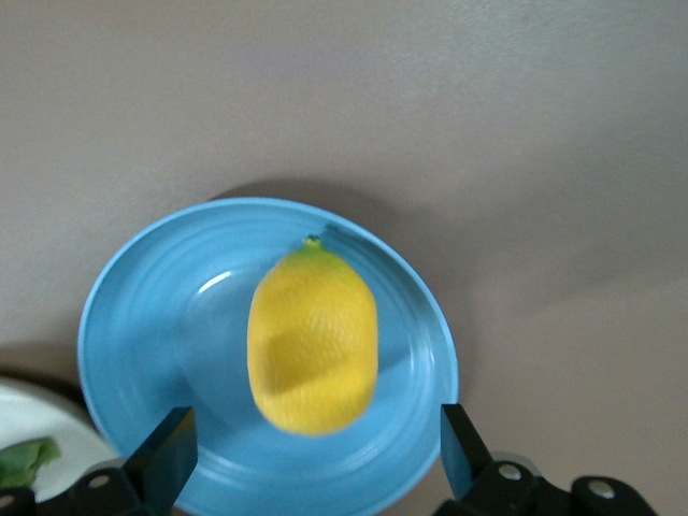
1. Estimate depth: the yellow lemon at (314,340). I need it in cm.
17.5 centimeters.
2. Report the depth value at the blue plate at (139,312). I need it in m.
0.228 meters.
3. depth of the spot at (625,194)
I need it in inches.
8.1 inches.
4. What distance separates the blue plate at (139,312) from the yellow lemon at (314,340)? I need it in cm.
11.4 centimeters.
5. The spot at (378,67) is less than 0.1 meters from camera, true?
No.
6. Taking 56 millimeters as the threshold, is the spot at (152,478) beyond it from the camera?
Yes.
